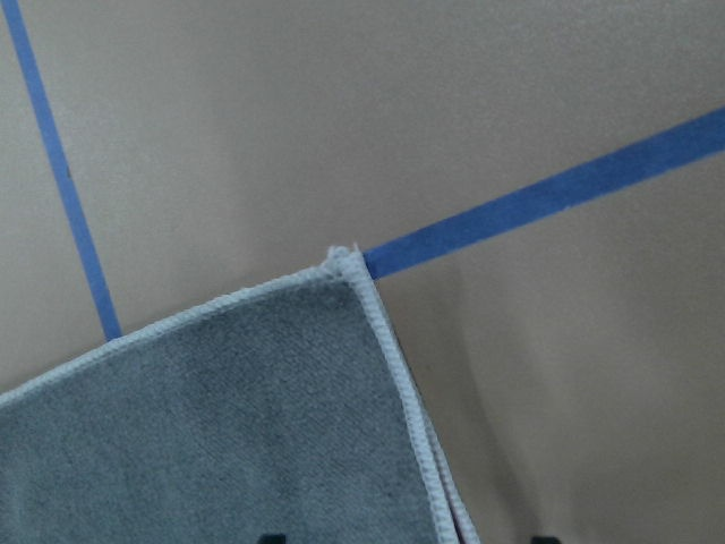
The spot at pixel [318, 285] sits 17.4 cm from the camera.
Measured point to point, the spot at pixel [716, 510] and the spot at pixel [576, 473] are 3.5 cm apart.
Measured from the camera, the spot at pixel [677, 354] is 13.7 cm away.
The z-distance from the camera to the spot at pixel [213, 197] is 19.8 cm.
